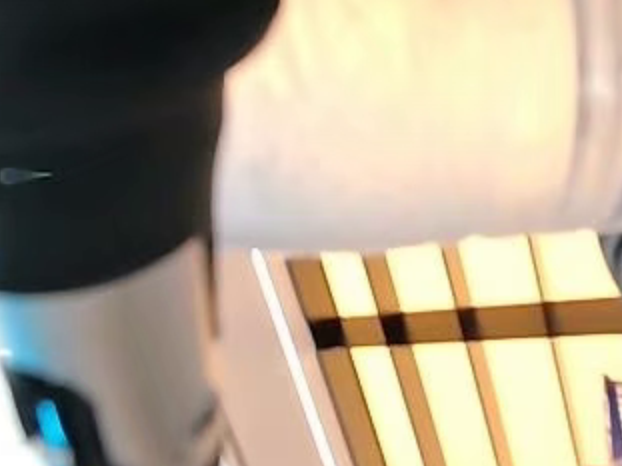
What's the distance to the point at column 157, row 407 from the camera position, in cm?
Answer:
The camera is 8 cm from the point at column 157, row 407.
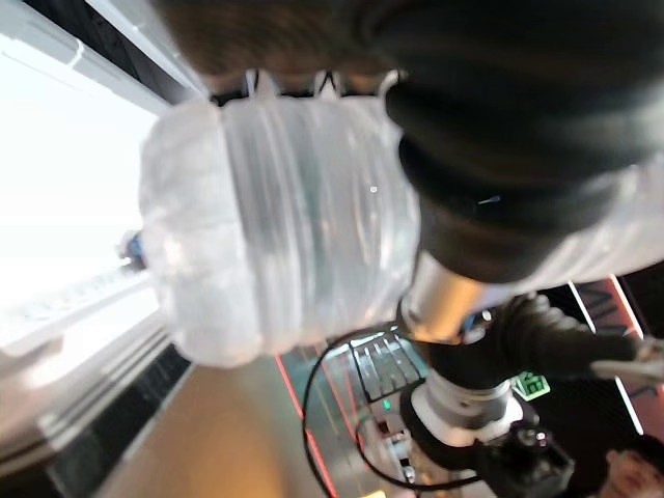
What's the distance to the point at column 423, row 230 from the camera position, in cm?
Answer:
The camera is 8 cm from the point at column 423, row 230.
